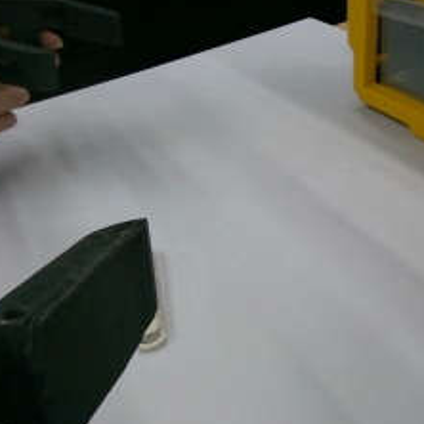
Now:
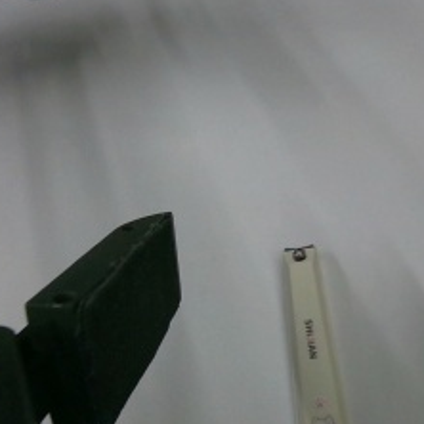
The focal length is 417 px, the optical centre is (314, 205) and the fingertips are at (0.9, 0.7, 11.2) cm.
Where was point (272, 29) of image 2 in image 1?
[136, 148]
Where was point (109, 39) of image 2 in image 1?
[27, 168]
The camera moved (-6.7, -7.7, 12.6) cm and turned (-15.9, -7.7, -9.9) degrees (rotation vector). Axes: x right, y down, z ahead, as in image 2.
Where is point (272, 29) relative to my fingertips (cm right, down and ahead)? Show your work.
Same point in image 1: (136, 148)
Lens distortion: small
Corrected for the turn = (136, 148) rotated by (15.9, 7.7, 9.9) degrees = (209, 1)
Shift in x = 209 - 272 = -63 px
Pixels from centre = 209 - 314 = -105 px
Depth = (focal length * move right - pixels from centre * move ahead) / shift = (417 * (-6.7) - (-105) * 12.6) / (-63) = (-2793.9 - (-1323)) / (-63) = -1470.9 / (-63) = 23.3 cm
Right of the camera = (x - centre x) * depth / focal length = (272 - 314) * 23.3 / 417 = -2.3 cm
Down from the camera = (y - centre y) * depth / focal length = (29 - 205) * 23.3 / 417 = -9.8 cm
Offset = (right, down, depth) - fingertips = (-2.3, -9.8, 23.3) - (0.9, 0.7, 11.2) = (-3.2, -10.5, 12.1) cm
Between the fingers? no
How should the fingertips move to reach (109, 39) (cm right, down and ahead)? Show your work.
Same point in image 1: (27, 168)
Lens distortion: small
Corrected for the turn = (27, 168) rotated by (15.9, 7.7, 9.9) degrees = (105, 8)
Shift in y = 8 - 39 = -31 px
Pixels from centre = 8 - 205 = -197 px
Depth = (focal length * move down - pixels from centre * move ahead) / shift = (417 * (-7.7) - (-197) * 12.6) / (-31) = (-3210.9 - (-2482.2)) / (-31) = -728.7 / (-31) = 23.5 cm
Right of the camera ≈ -11.7 cm
Down from the camera ≈ -9.5 cm
Offset = (right, down, depth) - fingertips = (-11.7, -9.5, 23.5) - (0.9, 0.7, 11.2) = (-12.6, -10.2, 12.3) cm
Between the fingers? no
